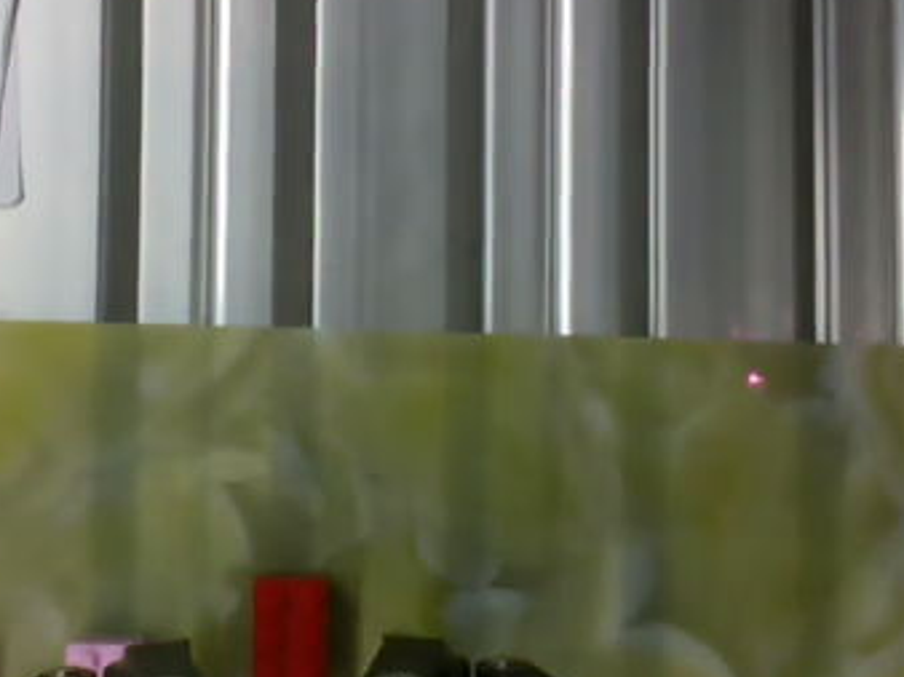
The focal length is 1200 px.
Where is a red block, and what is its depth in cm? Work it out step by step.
Position in the image: (290, 598)
Endpoints: (255, 638), (327, 638)
Span in the image = 327 - 255 = 72 px
Real span ≈ 1.6 cm
Depth = focal length · real span / span in the image = 1200 · 1.6 / 72 = 26.7 cm
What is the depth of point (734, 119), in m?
0.280
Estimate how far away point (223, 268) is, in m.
0.274
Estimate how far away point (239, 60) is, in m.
0.276
